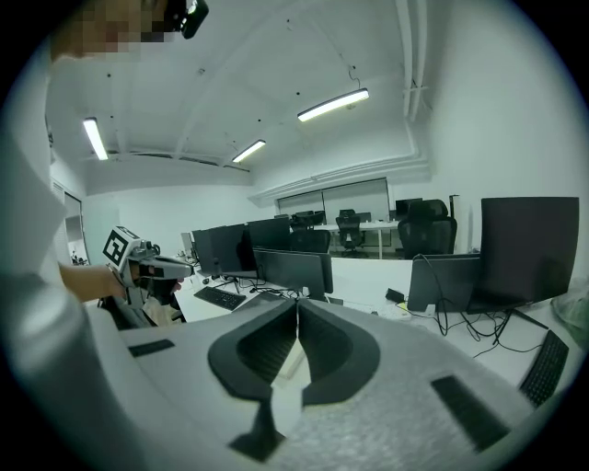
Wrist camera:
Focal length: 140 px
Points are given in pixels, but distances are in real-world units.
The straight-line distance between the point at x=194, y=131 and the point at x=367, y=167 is 416 cm.
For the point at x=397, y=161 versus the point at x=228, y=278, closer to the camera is the point at x=228, y=278.
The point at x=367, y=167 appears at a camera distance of 273 cm.
